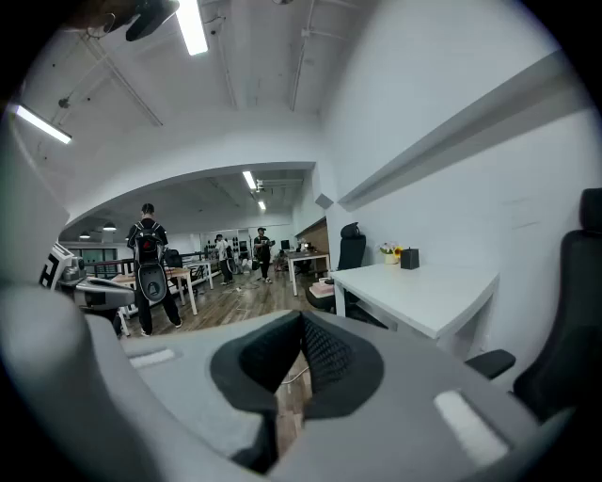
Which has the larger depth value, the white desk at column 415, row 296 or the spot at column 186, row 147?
The spot at column 186, row 147
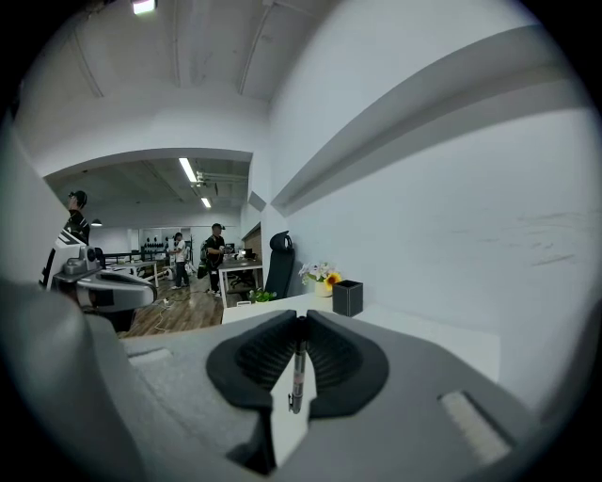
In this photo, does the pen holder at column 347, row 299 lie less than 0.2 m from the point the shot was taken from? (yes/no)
No
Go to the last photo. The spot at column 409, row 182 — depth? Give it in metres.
Approx. 0.42 m
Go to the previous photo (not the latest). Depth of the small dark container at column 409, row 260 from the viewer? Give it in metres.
Approx. 0.75 m
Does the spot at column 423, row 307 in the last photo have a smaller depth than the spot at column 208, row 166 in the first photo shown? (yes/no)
Yes
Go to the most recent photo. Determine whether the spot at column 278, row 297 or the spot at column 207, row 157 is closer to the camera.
The spot at column 278, row 297
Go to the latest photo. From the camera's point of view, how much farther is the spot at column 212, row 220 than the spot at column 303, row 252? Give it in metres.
Approx. 3.76 m
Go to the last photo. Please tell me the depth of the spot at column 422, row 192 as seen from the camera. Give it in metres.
Approx. 0.38 m
